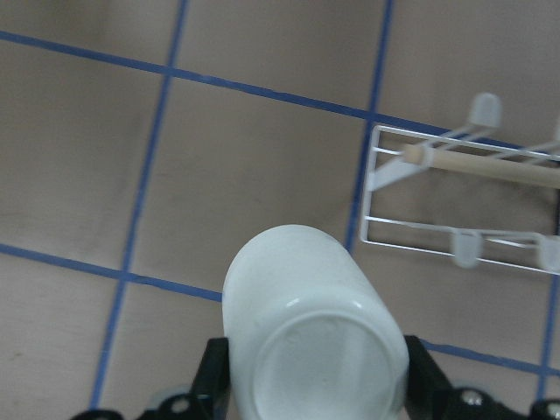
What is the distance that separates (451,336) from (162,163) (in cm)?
38.0

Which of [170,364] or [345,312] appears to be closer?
[345,312]

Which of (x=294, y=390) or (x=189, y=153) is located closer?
(x=294, y=390)

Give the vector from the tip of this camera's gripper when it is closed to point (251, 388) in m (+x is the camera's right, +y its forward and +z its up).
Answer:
(-0.022, -0.027, -0.001)

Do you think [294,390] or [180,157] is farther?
[180,157]

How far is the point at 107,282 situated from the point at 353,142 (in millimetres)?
321

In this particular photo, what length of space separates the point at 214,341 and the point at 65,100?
0.426 metres

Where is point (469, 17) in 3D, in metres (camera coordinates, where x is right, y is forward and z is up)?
(0.222, 0.480, 0.228)

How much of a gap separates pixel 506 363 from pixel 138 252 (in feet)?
1.412

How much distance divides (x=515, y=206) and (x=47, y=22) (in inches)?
22.98

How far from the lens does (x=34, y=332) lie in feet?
1.478

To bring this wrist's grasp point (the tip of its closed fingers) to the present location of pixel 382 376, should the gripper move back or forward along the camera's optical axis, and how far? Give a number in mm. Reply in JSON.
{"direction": "back", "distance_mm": 24}

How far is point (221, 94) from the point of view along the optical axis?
1.542ft

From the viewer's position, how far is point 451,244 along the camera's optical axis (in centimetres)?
46.2

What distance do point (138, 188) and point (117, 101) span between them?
105 millimetres

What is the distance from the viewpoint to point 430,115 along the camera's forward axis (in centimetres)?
47.1

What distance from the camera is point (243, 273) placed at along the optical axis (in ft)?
0.574

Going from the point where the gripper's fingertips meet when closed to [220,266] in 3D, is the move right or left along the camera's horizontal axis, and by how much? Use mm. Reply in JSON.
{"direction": "left", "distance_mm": 80}

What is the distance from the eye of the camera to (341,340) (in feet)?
0.438

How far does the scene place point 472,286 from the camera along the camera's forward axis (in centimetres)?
45.9

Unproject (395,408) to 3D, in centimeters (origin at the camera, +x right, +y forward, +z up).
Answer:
(3.9, 13.9, -6.8)

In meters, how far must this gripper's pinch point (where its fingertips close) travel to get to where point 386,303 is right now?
0.319

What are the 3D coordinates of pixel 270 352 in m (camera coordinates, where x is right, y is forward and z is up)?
(-0.004, 0.132, -0.046)

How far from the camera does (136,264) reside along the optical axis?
457 millimetres

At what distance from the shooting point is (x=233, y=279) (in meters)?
0.184
